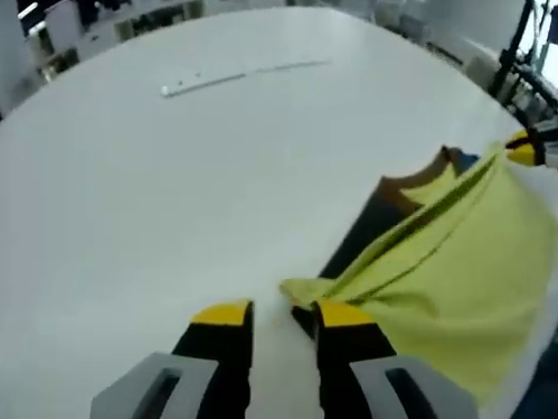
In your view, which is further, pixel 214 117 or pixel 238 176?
pixel 214 117

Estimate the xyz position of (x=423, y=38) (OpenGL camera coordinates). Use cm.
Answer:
(193.1, 225.5, -210.7)

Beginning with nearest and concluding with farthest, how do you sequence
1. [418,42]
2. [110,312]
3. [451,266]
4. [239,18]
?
[110,312] < [451,266] < [239,18] < [418,42]

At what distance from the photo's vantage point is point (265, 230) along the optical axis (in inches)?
7.19

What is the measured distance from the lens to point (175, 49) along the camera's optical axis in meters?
0.42

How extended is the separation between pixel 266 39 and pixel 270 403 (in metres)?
0.59

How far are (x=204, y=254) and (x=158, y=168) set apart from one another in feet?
0.36

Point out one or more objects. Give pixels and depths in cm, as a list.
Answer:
- yellow-green garment [472,263]: 15.6 cm
- white round table [139,184]: 20.5 cm
- brown collar [413,179]: 21.1 cm

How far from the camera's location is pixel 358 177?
0.21 meters

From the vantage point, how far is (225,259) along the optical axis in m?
0.17

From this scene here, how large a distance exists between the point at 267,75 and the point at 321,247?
0.28 meters

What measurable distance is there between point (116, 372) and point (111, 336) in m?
0.03

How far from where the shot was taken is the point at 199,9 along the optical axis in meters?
1.47

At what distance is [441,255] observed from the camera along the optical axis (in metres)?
0.16

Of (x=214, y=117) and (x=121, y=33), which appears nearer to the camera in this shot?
(x=214, y=117)

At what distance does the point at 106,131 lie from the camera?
0.26 metres

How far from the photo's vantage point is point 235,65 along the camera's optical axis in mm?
346

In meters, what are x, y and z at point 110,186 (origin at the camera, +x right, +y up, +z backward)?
(-0.178, 0.022, -0.203)
